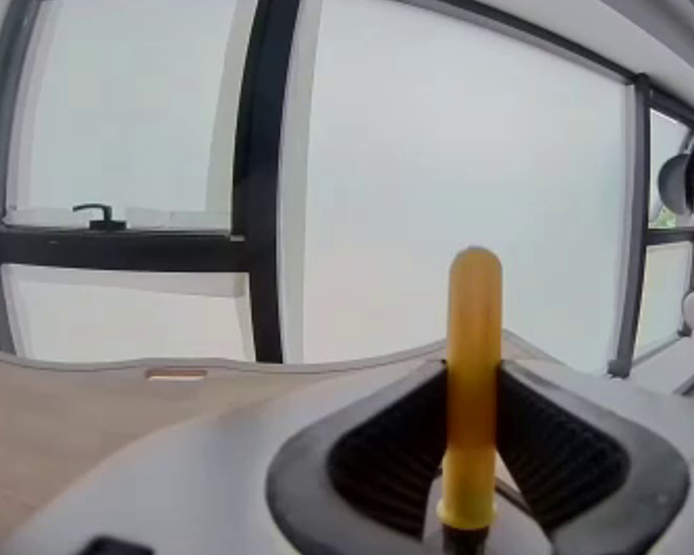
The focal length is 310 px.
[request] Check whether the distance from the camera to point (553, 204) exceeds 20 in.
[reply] yep
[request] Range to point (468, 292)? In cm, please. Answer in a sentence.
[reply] The camera is separated from point (468, 292) by 10.1 cm.
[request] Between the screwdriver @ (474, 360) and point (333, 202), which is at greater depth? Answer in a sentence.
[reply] Comparing how far the screwdriver @ (474, 360) and point (333, 202) are from the camera, the farther is point (333, 202).
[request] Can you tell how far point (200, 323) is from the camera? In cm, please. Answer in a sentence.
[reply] Seen from the camera, point (200, 323) lies at a depth of 98.5 cm.
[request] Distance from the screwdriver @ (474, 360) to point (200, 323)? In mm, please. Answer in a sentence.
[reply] As the crow flies, point (200, 323) to the screwdriver @ (474, 360) is 1012 mm.
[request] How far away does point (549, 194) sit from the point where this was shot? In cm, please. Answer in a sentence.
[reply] Along the camera's viewing axis, point (549, 194) is 105.9 cm out.
